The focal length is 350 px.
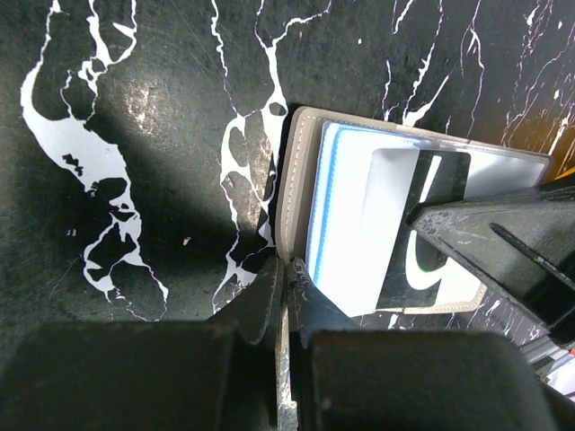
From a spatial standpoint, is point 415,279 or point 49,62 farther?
point 415,279

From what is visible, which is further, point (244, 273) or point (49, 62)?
point (244, 273)

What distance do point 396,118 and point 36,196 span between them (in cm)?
14.2

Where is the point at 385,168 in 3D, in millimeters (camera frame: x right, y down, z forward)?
(43, -22, 155)

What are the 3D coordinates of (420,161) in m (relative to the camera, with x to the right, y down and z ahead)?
(0.062, -0.027, 0.164)

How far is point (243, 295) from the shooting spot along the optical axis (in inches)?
3.87

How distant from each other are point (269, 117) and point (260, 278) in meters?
0.057

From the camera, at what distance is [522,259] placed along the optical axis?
165 millimetres

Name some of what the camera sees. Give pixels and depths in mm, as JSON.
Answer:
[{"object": "card holder", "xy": [346, 206], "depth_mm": 151}]

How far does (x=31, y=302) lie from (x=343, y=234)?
11.5cm

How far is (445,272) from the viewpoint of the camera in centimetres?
19.9

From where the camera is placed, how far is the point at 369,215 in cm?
16.0

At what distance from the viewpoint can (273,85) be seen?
0.398 ft

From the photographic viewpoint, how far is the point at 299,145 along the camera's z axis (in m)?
0.134

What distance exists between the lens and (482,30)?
17.2 cm

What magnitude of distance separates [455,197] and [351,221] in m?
0.065

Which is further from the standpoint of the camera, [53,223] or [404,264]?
[404,264]

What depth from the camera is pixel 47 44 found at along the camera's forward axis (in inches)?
3.32
